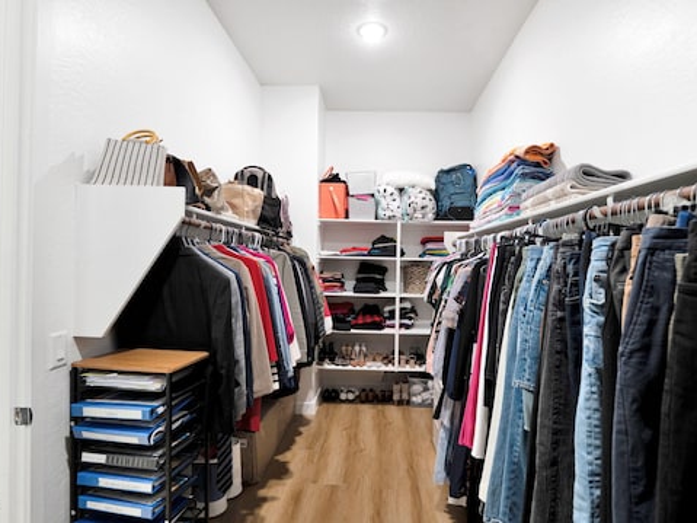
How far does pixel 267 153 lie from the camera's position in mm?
3460

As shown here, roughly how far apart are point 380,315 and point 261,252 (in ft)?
5.68

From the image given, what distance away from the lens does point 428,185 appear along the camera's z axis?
11.7ft

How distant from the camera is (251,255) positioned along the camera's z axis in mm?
2008

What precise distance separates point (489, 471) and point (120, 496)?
4.12 ft

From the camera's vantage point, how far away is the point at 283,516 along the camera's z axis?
6.56 ft

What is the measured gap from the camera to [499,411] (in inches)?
45.1

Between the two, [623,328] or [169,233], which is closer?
[623,328]

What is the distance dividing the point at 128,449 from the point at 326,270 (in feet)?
8.58

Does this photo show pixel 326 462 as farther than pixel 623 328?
Yes

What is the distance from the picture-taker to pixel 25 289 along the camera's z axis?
4.04 feet

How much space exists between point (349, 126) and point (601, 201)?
3.09 m

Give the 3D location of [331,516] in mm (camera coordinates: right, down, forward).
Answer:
(-84, 1331, 1984)

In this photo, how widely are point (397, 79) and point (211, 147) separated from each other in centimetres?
168

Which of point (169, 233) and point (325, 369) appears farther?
point (325, 369)

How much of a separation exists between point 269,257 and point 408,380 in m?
2.15

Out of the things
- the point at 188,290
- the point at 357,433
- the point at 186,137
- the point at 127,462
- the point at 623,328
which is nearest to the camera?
the point at 623,328

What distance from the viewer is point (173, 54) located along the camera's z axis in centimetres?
206

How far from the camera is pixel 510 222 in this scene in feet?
5.76

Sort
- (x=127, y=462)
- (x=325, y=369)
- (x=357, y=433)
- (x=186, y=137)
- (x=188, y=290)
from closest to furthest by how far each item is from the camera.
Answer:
(x=127, y=462)
(x=188, y=290)
(x=186, y=137)
(x=357, y=433)
(x=325, y=369)

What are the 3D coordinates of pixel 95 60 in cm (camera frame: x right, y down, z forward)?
(-94, -75, 149)

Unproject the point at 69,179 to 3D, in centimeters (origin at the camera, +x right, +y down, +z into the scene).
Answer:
(-97, -28, 139)

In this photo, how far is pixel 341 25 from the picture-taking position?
252 centimetres
